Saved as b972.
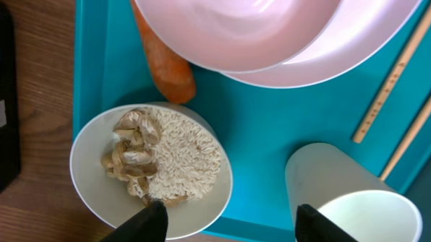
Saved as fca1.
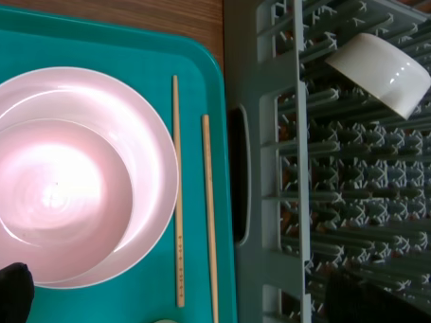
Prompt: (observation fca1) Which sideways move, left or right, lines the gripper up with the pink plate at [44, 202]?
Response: Left

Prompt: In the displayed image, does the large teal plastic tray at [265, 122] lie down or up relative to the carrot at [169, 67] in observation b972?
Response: Down

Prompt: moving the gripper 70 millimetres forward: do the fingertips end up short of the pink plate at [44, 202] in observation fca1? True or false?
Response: True

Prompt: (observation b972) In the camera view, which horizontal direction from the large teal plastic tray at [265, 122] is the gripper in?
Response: Left

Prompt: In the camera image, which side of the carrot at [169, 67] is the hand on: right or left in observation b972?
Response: Right

